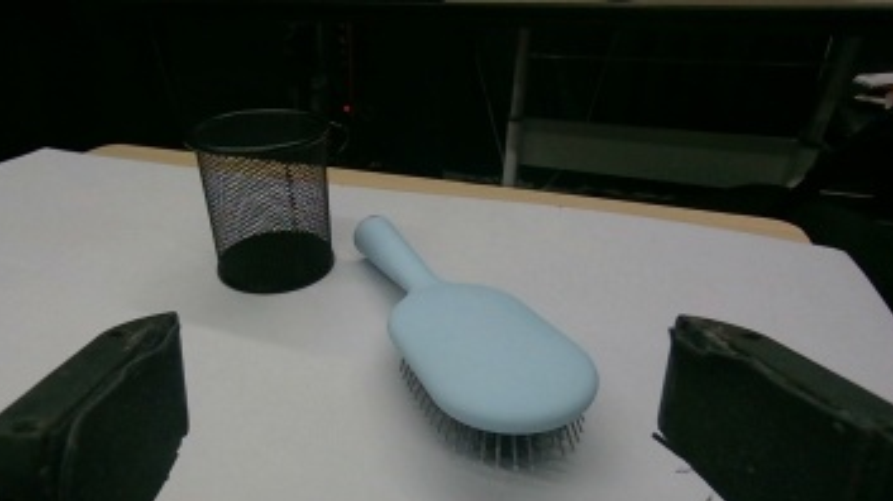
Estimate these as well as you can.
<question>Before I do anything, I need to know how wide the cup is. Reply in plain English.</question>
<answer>Somewhere near 0.075 m.</answer>
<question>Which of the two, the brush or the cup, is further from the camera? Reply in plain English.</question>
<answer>That would be the cup.</answer>
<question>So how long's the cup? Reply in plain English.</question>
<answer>Looks like 0.125 m.</answer>
